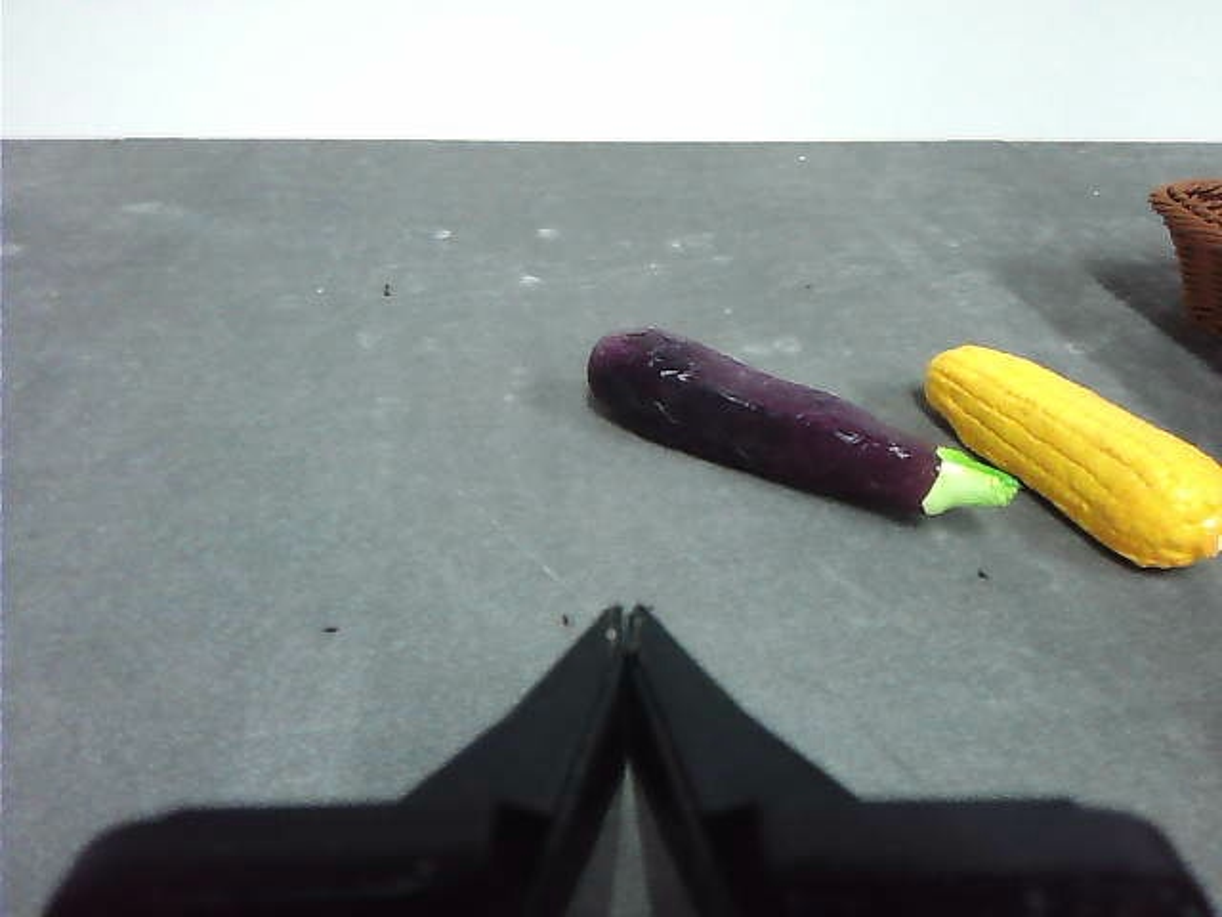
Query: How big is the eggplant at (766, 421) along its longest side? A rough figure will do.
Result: 159 millimeters
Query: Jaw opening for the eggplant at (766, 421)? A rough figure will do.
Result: 39 millimeters
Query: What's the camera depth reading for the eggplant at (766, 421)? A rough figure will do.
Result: 328 millimeters
